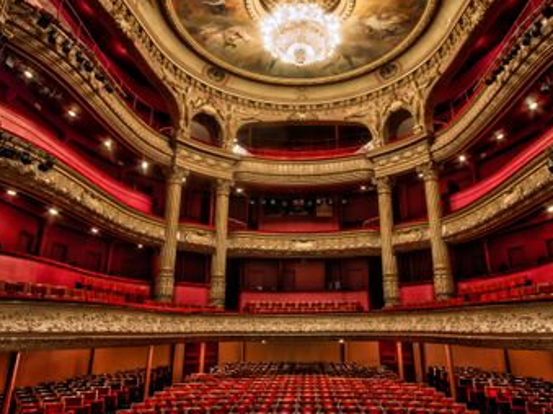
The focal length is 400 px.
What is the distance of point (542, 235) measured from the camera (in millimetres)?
11526

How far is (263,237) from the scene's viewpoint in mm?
15777

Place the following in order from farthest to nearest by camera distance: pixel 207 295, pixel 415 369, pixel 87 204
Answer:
pixel 207 295, pixel 415 369, pixel 87 204

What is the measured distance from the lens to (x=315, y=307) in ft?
48.9

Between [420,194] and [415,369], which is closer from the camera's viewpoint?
[415,369]

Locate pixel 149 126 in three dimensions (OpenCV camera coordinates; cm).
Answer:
(-437, -285, 1378)

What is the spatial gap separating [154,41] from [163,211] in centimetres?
633

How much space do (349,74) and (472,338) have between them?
1160 cm

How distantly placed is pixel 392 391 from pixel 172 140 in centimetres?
1095

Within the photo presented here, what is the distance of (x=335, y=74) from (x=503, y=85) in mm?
8032

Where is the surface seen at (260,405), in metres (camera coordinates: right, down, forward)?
(-0.23, 3.08, 6.47)

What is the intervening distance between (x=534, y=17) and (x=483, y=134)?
3969 millimetres

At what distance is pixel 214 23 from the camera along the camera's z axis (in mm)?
14040

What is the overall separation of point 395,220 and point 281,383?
30.7ft

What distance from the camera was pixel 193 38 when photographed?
14.7 meters

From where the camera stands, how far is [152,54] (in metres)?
13.8

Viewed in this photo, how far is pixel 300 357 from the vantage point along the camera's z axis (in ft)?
52.1

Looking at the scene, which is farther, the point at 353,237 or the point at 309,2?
the point at 353,237

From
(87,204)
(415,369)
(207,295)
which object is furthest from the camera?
(207,295)

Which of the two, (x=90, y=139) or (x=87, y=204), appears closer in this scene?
(x=87, y=204)

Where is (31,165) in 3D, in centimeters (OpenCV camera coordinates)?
(-540, -96, 902)

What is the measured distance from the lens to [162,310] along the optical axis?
1090cm

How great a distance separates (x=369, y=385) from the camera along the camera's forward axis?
874 centimetres
